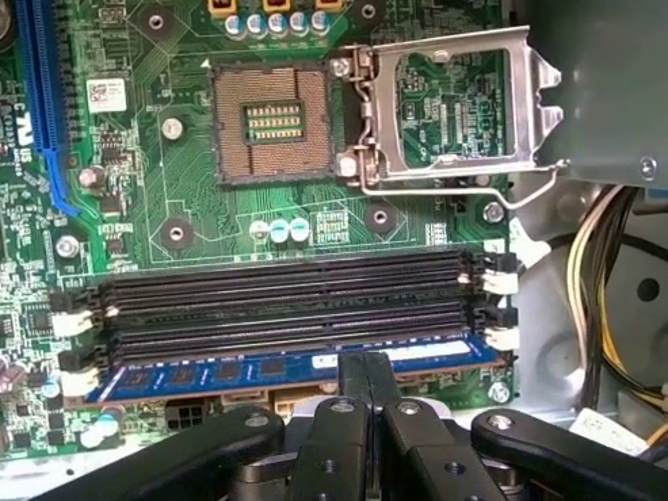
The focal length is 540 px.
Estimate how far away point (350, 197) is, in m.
0.199
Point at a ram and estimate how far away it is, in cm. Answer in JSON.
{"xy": [229, 375], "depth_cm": 17.8}
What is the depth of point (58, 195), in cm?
17.7
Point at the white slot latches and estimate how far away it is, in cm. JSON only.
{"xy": [500, 341], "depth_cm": 19.1}
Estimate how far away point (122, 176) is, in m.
0.192
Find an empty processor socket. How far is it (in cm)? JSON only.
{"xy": [275, 125], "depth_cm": 19.3}
